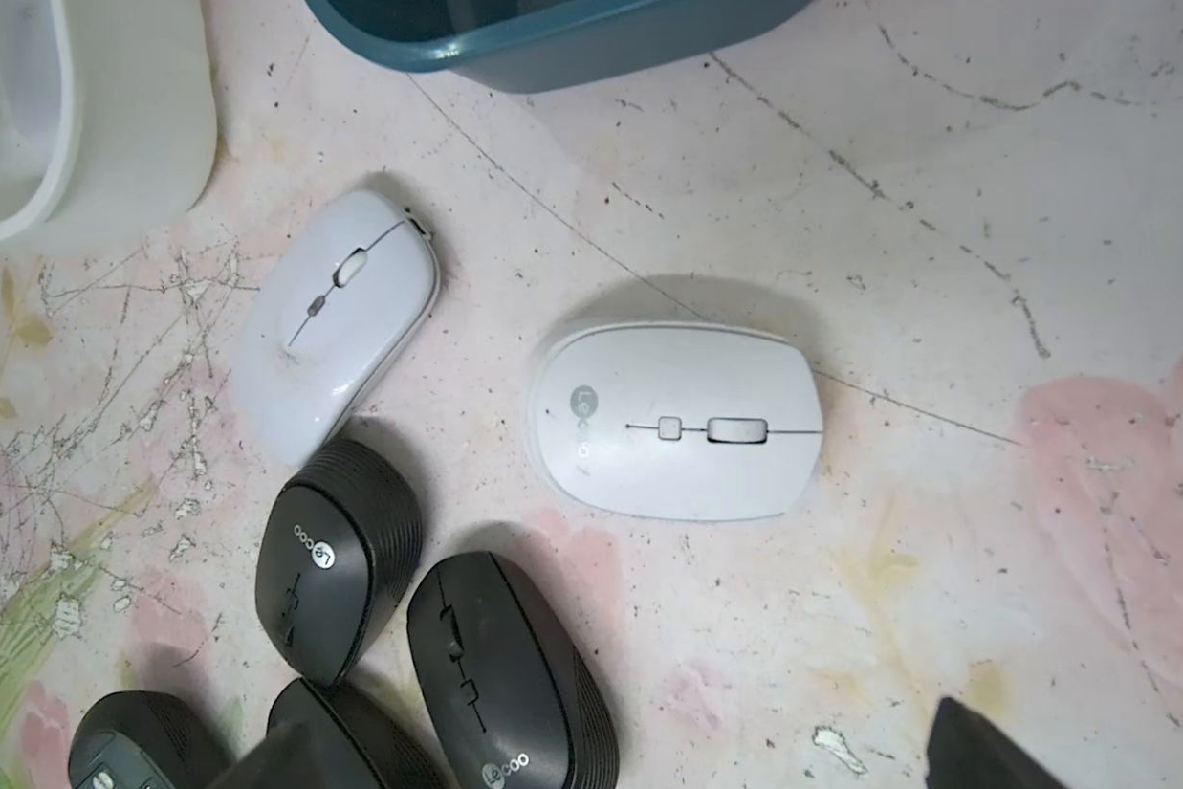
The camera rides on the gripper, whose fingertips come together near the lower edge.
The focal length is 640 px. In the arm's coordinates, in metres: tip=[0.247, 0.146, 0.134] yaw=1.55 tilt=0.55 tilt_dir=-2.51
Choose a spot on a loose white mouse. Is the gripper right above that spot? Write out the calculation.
Loose white mouse: pixel (673, 423)
Going straight down, the gripper lands at: (754, 541)
Error right in the image ~ -0.019 m
Error up in the image ~ 0.039 m
Image right, in the arm's axes = (cos(yaw), sin(yaw)) = (cos(1.55), sin(1.55)) = (0.021, 1.000)
Image up, in the arm's axes = (-sin(yaw), cos(yaw)) = (-1.000, 0.021)
Move = error right * image right + error up * image up = -0.019 * (0.021, 1.000) + 0.039 * (-1.000, 0.021) = (-0.039, -0.018) m
Target = tip + move = (0.247, 0.146) + (-0.039, -0.018) = (0.208, 0.128) m
Length of the move = sqrt((-0.039)**2 + (-0.018)**2) = 0.043 m
Lined up (within 0.02 m)? 0.043 >= 0.02, so no
